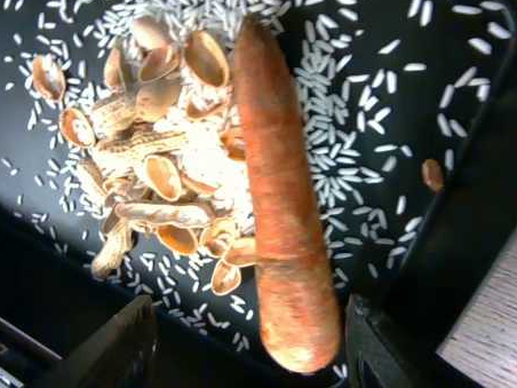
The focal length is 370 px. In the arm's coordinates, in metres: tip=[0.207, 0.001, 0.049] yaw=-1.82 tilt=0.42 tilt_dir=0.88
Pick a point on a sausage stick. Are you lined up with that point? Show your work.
Sausage stick: at (300, 311)
Where the gripper would land: (288, 258)
Error right in the image ≈ 0.005 m
Error up in the image ≈ -0.017 m
Image right, in the arm's axes = (cos(yaw), sin(yaw)) = (cos(-1.82), sin(-1.82)) = (-0.247, -0.969)
Image up, in the arm's axes = (-sin(yaw), cos(yaw)) = (0.969, -0.247)
Move = error right × image right + error up × image up = 0.005 × (-0.247, -0.969) + (-0.017) × (0.969, -0.247) = (-0.018, -0.001) m
Target = tip + move = (0.207, 0.001) + (-0.018, -0.001) = (0.189, 0.000) m
Distance to move = √((-0.018)² + (-0.001)²) = 0.018 m
Lined up (within 0.02 m)? 0.018 < 0.02, so yes
